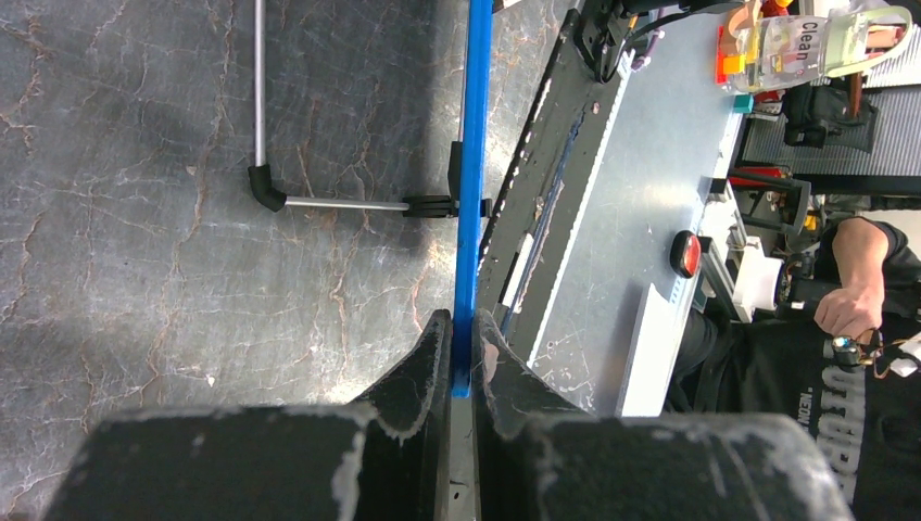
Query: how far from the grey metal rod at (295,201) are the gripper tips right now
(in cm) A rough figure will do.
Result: ~15 centimetres
